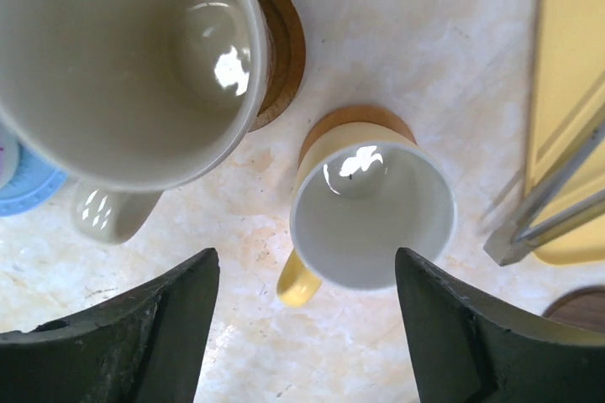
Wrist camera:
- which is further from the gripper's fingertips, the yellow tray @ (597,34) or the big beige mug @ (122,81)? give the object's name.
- the yellow tray
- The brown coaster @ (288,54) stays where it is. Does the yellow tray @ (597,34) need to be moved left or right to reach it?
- left
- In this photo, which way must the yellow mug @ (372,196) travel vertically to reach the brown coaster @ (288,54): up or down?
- up
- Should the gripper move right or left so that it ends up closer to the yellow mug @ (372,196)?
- right
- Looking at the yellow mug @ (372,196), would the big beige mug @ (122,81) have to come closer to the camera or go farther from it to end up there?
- farther
